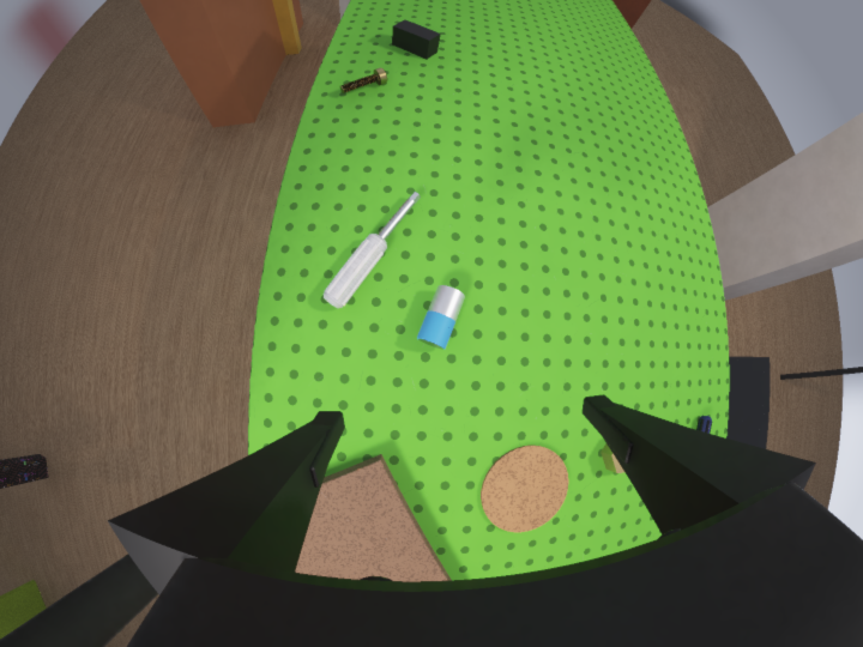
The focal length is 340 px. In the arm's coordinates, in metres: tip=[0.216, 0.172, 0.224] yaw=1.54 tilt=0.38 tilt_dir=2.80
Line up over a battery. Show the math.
Battery: at (441, 316)
Going straight down, the gripper lands at: (421, 391)
Error right in the image ~ 0.017 m
Error up in the image ~ 0.062 m
Image right, in the arm's axes = (cos(yaw), sin(yaw)) = (cos(1.54), sin(1.54)) = (0.031, 1.000)
Image up, in the arm's axes = (-sin(yaw), cos(yaw)) = (-1.000, 0.031)
Move = error right * image right + error up * image up = 0.017 * (0.031, 1.000) + 0.062 * (-1.000, 0.031) = (-0.061, 0.019) m
New position = tip + move = (0.216, 0.172) + (-0.061, 0.019) = (0.155, 0.191) m
Distance to move = sqrt((-0.061)**2 + 0.019**2) = 0.064 m
Lined up before the move (within 0.02 m)? 0.064 >= 0.02, so no
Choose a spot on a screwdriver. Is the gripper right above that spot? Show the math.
Screwdriver: at (364, 259)
Going straight down, the gripper lands at: (421, 391)
Error right in the image ~ -0.047 m
Error up in the image ~ 0.114 m
Image right, in the arm's axes = (cos(yaw), sin(yaw)) = (cos(1.54), sin(1.54)) = (0.031, 1.000)
Image up, in the arm's axes = (-sin(yaw), cos(yaw)) = (-1.000, 0.031)
Move = error right * image right + error up * image up = -0.047 * (0.031, 1.000) + 0.114 * (-1.000, 0.031) = (-0.115, -0.043) m
New position = tip + move = (0.216, 0.172) + (-0.115, -0.043) = (0.101, 0.129) m
Distance to move = sqrt((-0.115)**2 + (-0.043)**2) = 0.123 m
Lined up (within 0.02 m)? 0.123 >= 0.02, so no
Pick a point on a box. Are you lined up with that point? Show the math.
Box: at (367, 530)
Going straight down, the gripper lands at: (421, 391)
Error right in the image ~ -0.053 m
Error up in the image ~ -0.120 m
Image right, in the arm's axes = (cos(yaw), sin(yaw)) = (cos(1.54), sin(1.54)) = (0.031, 1.000)
Image up, in the arm's axes = (-sin(yaw), cos(yaw)) = (-1.000, 0.031)
Move = error right * image right + error up * image up = -0.053 * (0.031, 1.000) + (-0.120) * (-1.000, 0.031) = (0.118, -0.057) m
New position = tip + move = (0.216, 0.172) + (0.118, -0.057) = (0.334, 0.115) m
Distance to move = sqrt(0.118**2 + (-0.057)**2) = 0.131 m
Lined up (within 0.02 m)? 0.131 >= 0.02, so no
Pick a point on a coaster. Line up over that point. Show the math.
Coaster: at (524, 488)
Going straight down, the gripper lands at: (421, 391)
Error right in the image ~ 0.093 m
Error up in the image ~ -0.100 m
Image right, in the arm's axes = (cos(yaw), sin(yaw)) = (cos(1.54), sin(1.54)) = (0.031, 1.000)
Image up, in the arm's axes = (-sin(yaw), cos(yaw)) = (-1.000, 0.031)
Move = error right * image right + error up * image up = 0.093 * (0.031, 1.000) + (-0.100) * (-1.000, 0.031) = (0.103, 0.090) m
New position = tip + move = (0.216, 0.172) + (0.103, 0.090) = (0.319, 0.262) m
Distance to move = sqrt(0.103**2 + 0.090**2) = 0.137 m
Lined up before the move (within 0.02 m)? 0.137 >= 0.02, so no
